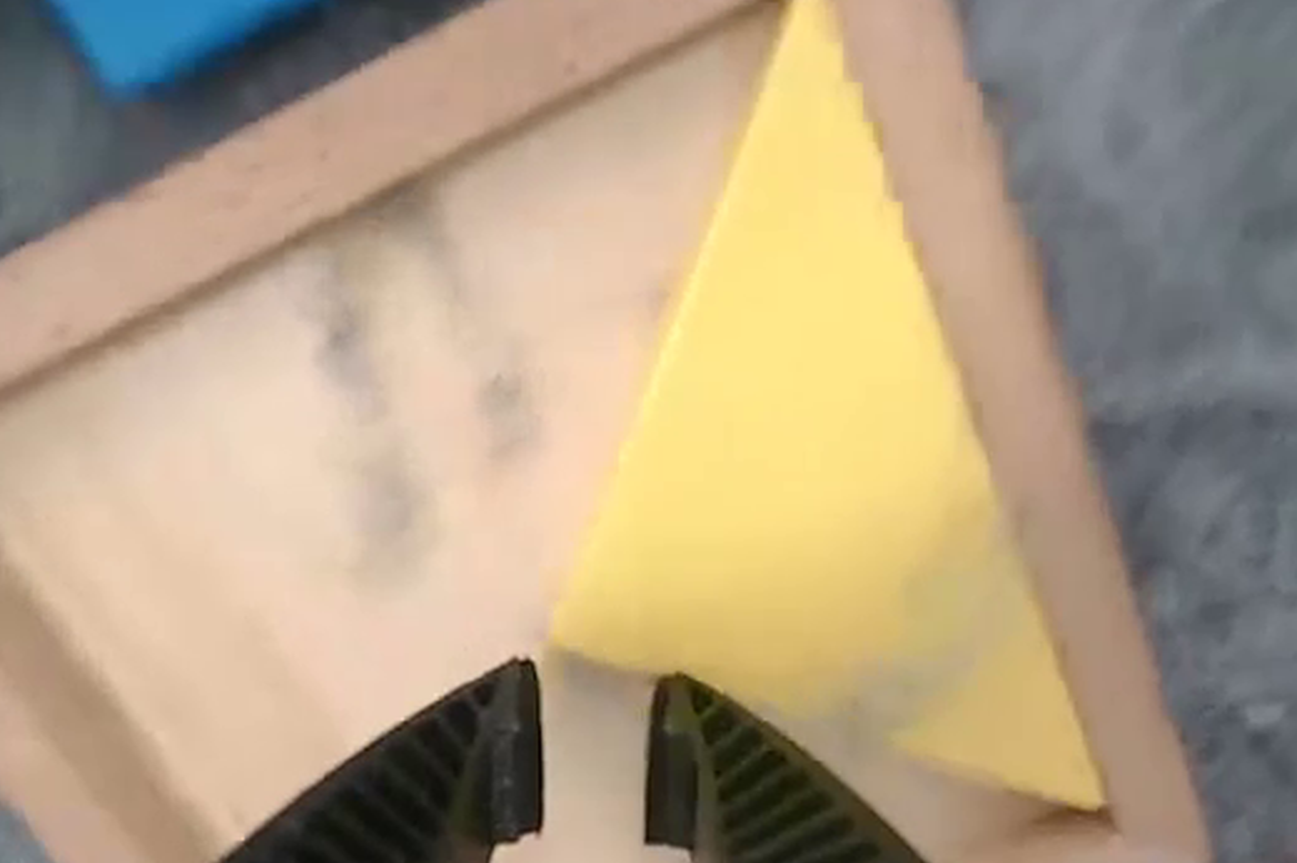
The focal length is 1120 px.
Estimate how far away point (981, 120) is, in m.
0.11
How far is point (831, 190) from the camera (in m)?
0.11
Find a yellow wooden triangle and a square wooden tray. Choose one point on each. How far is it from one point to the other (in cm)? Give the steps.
Yellow wooden triangle: at (799, 544), depth ≈ 12.6 cm
Square wooden tray: at (195, 490), depth ≈ 12.4 cm
Offset across the image ≈ 6.7 cm
Depth offset = 12.6 − 12.4 = 0.2 cm
Straight-line distance = √(offset across the image² + depth offset²) = √(6.7² + 0.2²) = 6.7 cm
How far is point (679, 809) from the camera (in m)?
0.12
